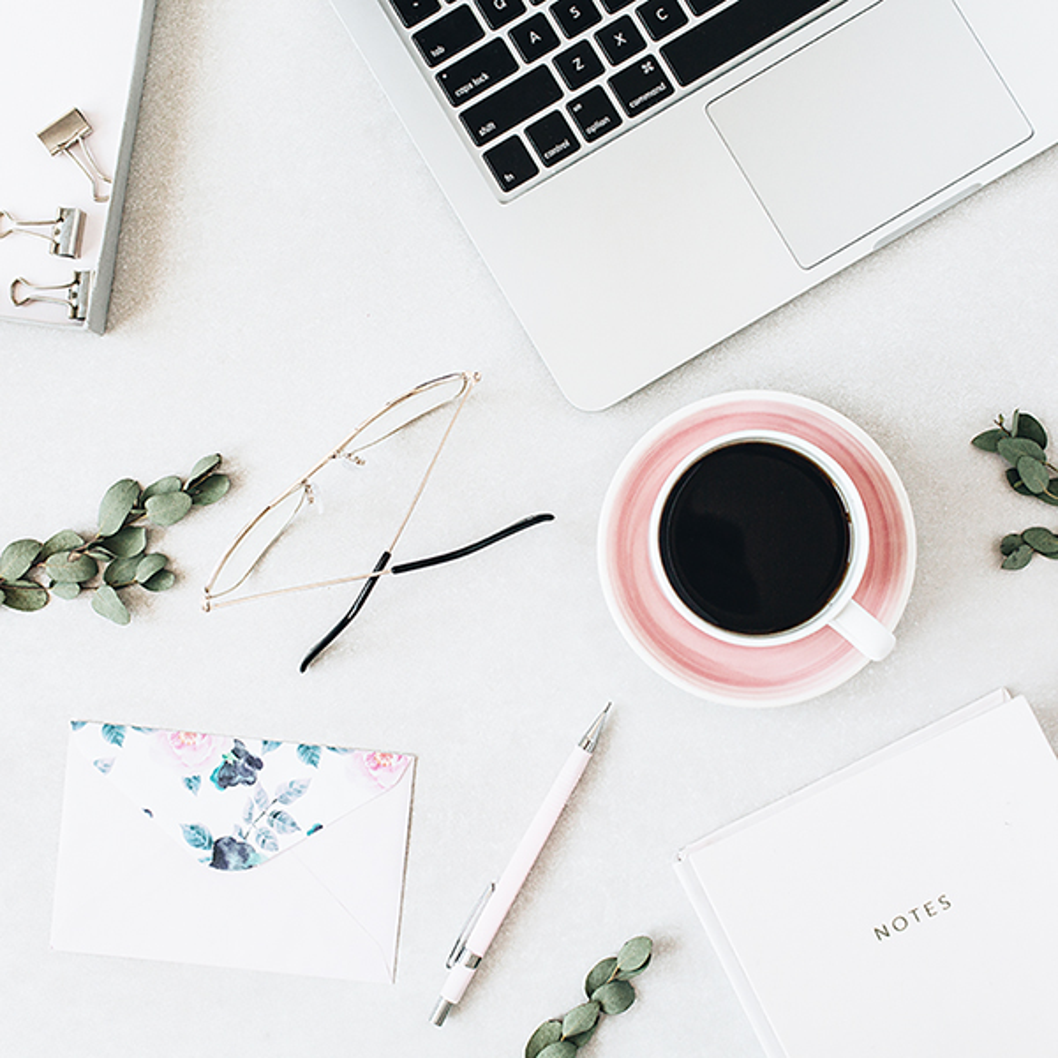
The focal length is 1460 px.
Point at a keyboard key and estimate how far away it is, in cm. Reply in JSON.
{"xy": [512, 104], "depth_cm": 56.0}
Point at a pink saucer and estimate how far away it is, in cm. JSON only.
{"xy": [695, 642], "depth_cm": 57.6}
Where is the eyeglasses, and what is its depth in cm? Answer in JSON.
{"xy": [305, 496], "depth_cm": 60.5}
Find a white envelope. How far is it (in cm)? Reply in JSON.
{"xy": [231, 908], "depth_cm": 60.9}
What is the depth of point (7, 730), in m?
0.615
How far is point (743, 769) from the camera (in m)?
0.602
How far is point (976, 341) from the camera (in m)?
0.601
